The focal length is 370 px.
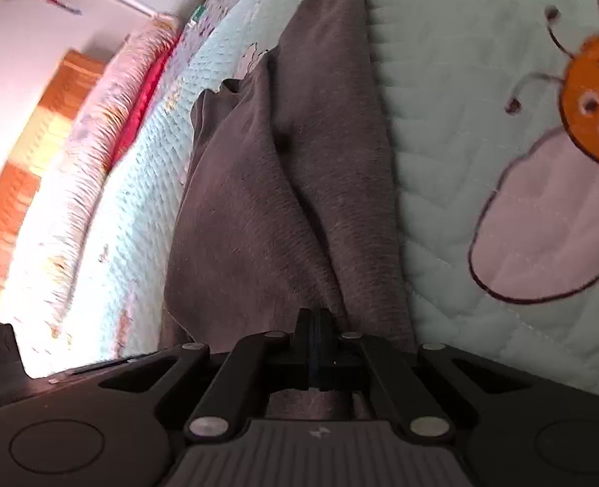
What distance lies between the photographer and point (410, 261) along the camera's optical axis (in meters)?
0.124

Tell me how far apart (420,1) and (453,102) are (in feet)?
0.299

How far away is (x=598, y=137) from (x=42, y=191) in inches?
48.35

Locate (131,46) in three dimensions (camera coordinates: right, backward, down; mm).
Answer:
(-684, -1244, -769)

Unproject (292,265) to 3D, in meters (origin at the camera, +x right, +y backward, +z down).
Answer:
(-0.003, -0.139, 0.008)

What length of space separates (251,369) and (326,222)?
0.253 ft

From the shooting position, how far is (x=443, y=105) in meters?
0.136

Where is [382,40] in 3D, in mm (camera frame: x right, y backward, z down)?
(45, -185, -113)

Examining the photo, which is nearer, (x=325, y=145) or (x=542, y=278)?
(x=542, y=278)

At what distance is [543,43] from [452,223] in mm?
80

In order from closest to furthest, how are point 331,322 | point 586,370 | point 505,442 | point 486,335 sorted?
point 505,442, point 586,370, point 486,335, point 331,322

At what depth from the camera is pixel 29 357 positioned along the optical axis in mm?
805

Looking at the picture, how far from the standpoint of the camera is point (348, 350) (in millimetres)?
97

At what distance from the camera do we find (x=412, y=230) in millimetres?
128

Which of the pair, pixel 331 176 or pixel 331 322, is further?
pixel 331 176

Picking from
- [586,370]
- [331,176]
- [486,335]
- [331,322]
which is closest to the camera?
[586,370]

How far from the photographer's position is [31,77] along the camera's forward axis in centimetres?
145.5

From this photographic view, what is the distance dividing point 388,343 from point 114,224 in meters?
0.641

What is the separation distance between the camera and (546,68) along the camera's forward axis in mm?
101

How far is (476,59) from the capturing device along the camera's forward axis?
129mm

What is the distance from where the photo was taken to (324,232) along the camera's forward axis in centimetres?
14.2

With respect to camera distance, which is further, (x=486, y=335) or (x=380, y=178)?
(x=380, y=178)

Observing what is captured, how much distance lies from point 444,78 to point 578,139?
6.9 centimetres
